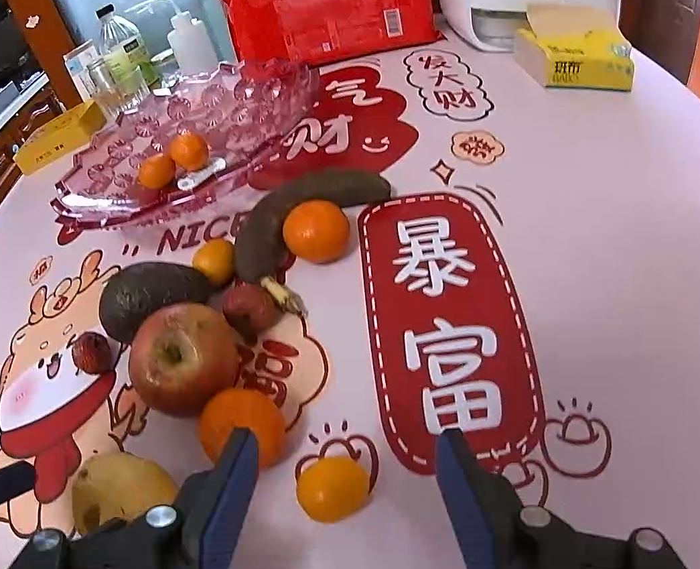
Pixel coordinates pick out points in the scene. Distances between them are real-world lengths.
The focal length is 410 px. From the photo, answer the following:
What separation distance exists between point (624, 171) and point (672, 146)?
11.1cm

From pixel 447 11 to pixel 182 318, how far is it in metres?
0.58

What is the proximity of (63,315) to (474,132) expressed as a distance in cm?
42.1

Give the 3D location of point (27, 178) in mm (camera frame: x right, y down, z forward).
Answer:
(-581, -213, 556)

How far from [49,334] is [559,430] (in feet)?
1.33

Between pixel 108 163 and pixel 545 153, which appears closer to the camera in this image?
pixel 545 153

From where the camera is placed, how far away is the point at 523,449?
7.38 inches

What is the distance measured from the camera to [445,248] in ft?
0.91

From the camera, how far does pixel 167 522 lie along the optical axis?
0.07 m

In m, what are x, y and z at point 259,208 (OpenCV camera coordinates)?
(-0.066, -0.057, 0.294)

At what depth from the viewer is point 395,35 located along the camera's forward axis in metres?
0.50

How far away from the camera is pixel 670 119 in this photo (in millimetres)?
359

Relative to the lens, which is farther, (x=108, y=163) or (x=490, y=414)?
(x=108, y=163)

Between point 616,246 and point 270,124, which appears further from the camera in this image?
point 270,124

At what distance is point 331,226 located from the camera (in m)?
0.27

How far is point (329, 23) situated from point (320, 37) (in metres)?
0.02

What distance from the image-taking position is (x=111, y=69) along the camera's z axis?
53.3cm

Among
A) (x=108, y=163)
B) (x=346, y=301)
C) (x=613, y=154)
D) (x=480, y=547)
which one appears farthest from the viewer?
(x=108, y=163)

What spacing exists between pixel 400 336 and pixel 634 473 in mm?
162

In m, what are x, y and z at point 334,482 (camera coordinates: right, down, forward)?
(-0.007, 0.089, 0.170)

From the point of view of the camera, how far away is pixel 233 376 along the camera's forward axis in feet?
0.70

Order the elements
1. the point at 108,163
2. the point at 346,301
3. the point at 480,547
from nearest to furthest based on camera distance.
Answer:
the point at 480,547, the point at 346,301, the point at 108,163

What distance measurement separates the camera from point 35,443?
23.1 cm
